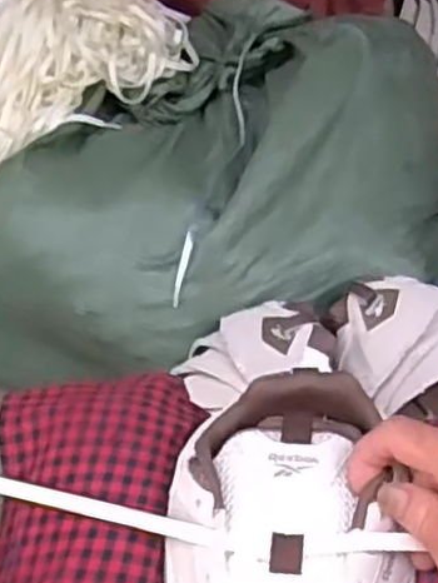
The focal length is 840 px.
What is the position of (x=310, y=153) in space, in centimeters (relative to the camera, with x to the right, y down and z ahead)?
(9.5, -13.9, 87.4)

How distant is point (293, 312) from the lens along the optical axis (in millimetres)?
775

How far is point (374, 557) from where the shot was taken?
1.215ft

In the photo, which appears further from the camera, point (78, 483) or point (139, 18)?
point (139, 18)

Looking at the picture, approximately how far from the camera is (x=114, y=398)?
18.57 inches

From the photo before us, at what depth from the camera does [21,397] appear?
485 mm

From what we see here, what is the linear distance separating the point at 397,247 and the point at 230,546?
1.849 ft

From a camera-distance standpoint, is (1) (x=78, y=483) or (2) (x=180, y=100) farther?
(2) (x=180, y=100)

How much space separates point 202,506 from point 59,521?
3.28 inches

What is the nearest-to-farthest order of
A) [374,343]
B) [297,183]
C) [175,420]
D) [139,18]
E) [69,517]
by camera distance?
[69,517]
[175,420]
[374,343]
[297,183]
[139,18]

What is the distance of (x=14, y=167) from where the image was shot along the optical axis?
875mm

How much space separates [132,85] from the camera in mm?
958

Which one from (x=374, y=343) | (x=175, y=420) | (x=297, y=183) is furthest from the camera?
(x=297, y=183)

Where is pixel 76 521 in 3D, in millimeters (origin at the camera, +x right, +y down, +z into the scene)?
(-72, 116, 420)

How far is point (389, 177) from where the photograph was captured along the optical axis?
90.4cm

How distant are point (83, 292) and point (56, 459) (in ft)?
1.286

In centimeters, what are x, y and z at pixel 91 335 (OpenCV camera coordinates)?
(-12.4, 4.6, 84.4)

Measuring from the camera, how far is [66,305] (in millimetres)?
844

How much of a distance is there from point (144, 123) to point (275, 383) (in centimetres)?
58.1

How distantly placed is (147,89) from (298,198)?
22.6 cm

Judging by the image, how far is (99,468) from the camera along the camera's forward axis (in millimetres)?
437

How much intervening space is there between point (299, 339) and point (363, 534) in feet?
1.271

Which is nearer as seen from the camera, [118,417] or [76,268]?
[118,417]
